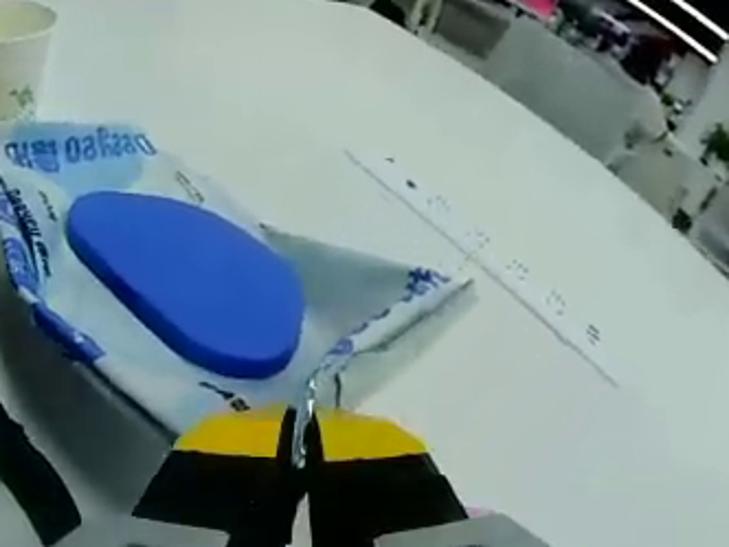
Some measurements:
Q1. Is the point at (315, 34) nearer to the camera than the point at (648, 143), or the other way round?
A. the point at (648, 143)
B. the point at (315, 34)
A1. B. the point at (315, 34)

Q2. Can you tell how far the point at (545, 34) is from the camera?
A. 46.8 in
B. 132.6 in
C. 78.8 in
A2. A. 46.8 in

Q3. At what distance from the camera does the point at (646, 324) appear?
A. 11.6 in
B. 5.8 in
C. 8.2 in
D. 16.3 in
A3. D. 16.3 in

Q4. Is it the point at (345, 240) or the point at (431, 102) that's farther from the camera?
A. the point at (345, 240)
B. the point at (431, 102)
A4. B. the point at (431, 102)

